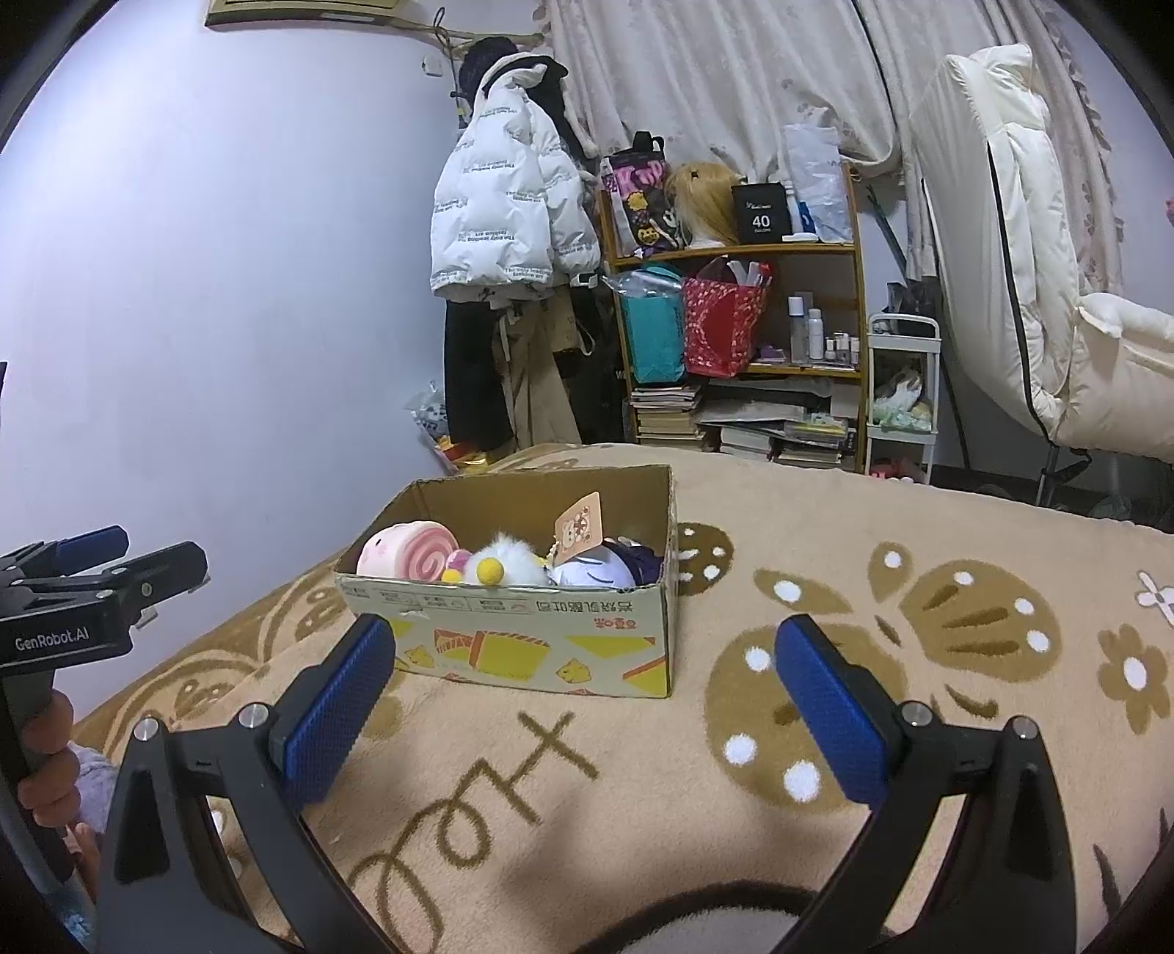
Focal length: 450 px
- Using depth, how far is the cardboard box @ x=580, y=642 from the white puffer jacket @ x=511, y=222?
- 100.0cm.
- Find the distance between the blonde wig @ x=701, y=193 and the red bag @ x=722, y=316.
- 36.1cm.
